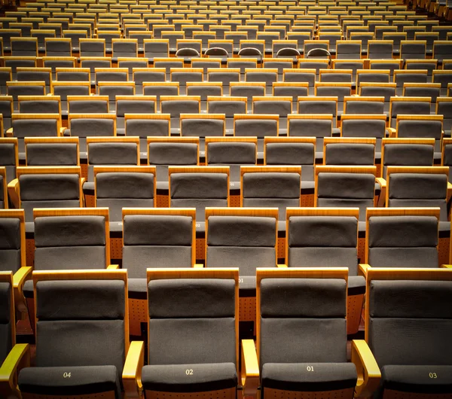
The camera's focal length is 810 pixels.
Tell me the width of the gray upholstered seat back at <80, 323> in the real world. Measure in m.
Best guess: 0.45m.
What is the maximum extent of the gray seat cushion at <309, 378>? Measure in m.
Somewhere around 0.45m.
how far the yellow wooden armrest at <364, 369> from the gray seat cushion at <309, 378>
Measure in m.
Best guess: 0.30m.
